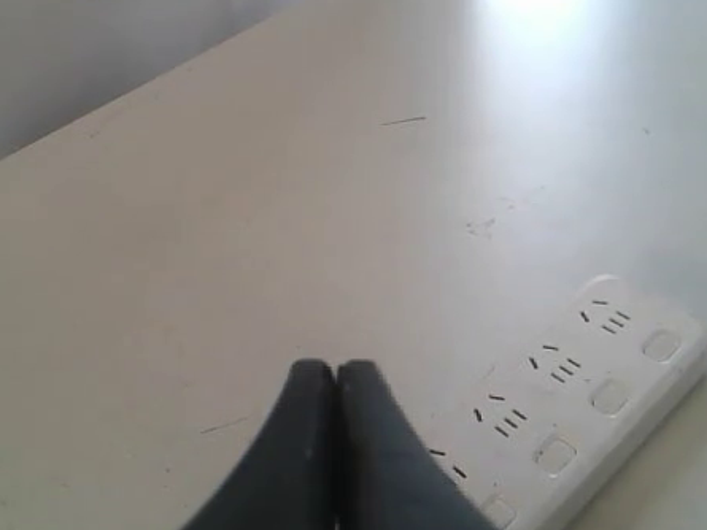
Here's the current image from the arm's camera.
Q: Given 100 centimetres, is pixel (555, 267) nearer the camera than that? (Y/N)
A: Y.
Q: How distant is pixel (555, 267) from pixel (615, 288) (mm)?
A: Around 49 millimetres.
